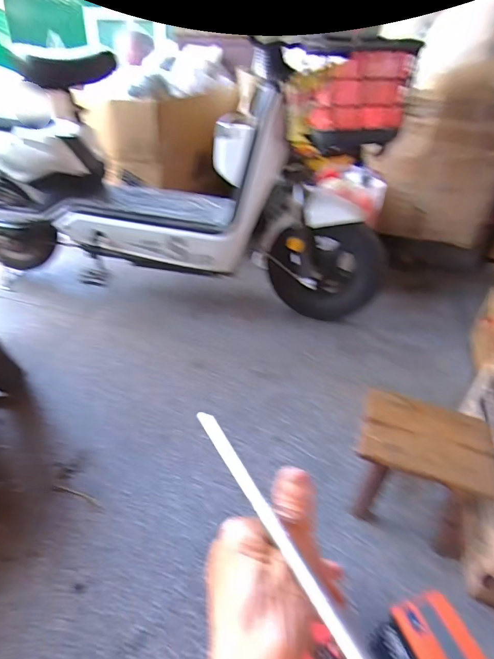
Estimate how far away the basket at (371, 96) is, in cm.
96.3
